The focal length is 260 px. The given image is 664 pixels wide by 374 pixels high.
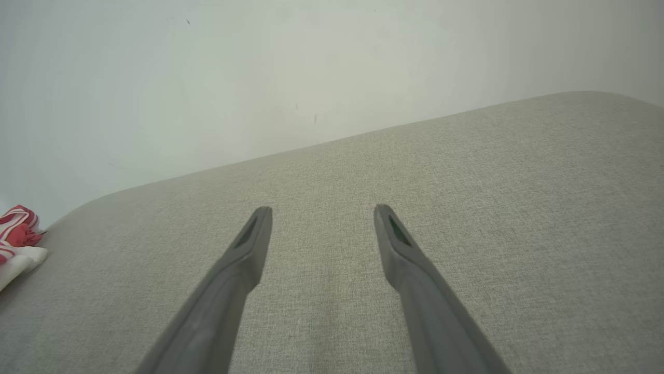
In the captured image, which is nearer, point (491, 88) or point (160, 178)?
point (491, 88)

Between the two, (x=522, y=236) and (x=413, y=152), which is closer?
(x=522, y=236)

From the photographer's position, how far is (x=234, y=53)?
20.24 inches

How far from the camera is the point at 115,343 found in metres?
0.198

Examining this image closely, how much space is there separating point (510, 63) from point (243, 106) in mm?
563

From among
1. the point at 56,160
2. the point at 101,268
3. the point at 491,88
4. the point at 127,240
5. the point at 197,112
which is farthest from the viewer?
the point at 56,160

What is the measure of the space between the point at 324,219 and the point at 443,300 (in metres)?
0.181

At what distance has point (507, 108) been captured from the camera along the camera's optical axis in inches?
14.28

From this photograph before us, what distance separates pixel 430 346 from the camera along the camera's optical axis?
2.39 inches

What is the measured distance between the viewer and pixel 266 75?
53.4 centimetres

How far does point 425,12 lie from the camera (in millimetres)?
453

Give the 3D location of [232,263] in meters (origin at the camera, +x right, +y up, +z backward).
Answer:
(-0.033, -0.018, -0.081)

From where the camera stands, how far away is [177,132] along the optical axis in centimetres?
62.0

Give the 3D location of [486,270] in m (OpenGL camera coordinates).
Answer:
(0.101, -0.042, -0.166)

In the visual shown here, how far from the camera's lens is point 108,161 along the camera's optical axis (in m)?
0.681

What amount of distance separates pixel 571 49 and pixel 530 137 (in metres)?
0.378

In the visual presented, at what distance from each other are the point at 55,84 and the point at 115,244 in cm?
58.6
